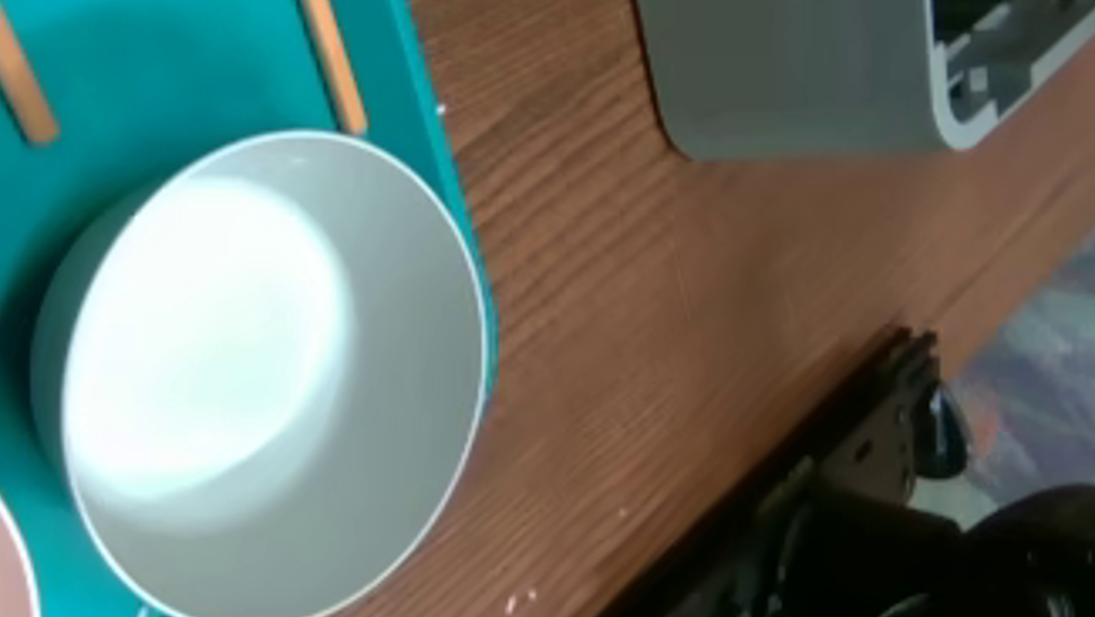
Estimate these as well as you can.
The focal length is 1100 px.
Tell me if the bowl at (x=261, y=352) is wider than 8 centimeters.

yes

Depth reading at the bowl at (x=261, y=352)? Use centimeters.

The camera is separated from the bowl at (x=261, y=352) by 30.4 centimeters.

